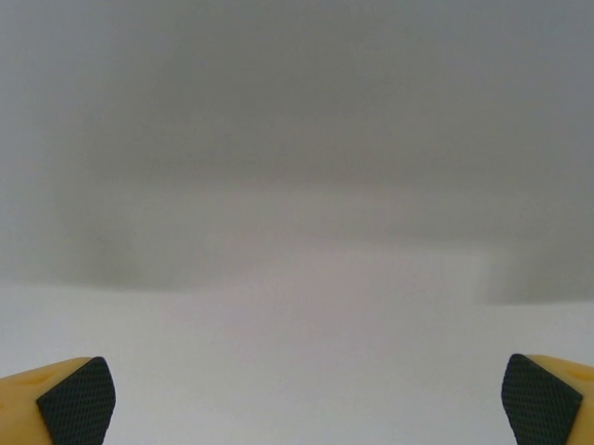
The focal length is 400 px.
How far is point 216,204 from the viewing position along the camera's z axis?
0.333ft

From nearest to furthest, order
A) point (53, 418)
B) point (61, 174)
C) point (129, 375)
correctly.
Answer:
point (53, 418)
point (61, 174)
point (129, 375)

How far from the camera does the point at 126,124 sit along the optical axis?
95 mm

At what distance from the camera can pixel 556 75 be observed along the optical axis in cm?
8.5

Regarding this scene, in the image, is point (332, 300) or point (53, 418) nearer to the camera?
point (53, 418)

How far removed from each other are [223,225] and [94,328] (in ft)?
0.18

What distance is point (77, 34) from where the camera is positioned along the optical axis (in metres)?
0.09

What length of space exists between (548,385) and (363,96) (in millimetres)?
69

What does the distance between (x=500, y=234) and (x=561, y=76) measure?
0.04 m

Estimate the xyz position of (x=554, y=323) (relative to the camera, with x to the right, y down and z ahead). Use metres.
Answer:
(0.071, 0.028, 0.109)

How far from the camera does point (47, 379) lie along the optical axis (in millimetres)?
78

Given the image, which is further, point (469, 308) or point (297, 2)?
point (469, 308)

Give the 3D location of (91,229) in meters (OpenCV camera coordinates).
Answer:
(-0.054, 0.002, 0.106)

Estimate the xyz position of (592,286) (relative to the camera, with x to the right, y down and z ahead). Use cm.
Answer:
(7.8, 1.7, 10.4)

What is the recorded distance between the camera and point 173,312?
115mm

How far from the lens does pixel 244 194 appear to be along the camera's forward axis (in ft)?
0.33

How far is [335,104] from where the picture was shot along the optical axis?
90mm

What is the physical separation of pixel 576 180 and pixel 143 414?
5.63 inches

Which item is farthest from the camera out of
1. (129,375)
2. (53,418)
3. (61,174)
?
(129,375)

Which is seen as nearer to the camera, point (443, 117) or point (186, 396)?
point (443, 117)

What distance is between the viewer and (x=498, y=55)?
0.09 metres

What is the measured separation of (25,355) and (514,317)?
0.15 meters

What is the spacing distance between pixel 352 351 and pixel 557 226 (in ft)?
0.21
